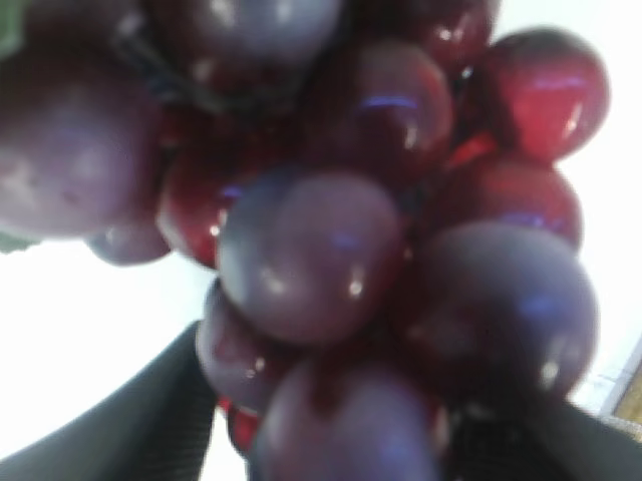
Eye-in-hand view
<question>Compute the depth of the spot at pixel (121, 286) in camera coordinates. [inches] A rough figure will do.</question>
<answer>5 inches</answer>
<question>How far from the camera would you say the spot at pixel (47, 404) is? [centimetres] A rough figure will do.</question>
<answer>14 centimetres</answer>
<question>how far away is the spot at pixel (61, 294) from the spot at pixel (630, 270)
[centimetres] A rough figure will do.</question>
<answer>16 centimetres</answer>
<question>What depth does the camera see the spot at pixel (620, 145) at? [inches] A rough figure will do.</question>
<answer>5 inches</answer>
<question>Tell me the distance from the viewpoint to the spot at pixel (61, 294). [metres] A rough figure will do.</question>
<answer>0.13 metres</answer>
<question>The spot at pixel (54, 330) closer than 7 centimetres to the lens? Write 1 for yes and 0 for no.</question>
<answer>0</answer>
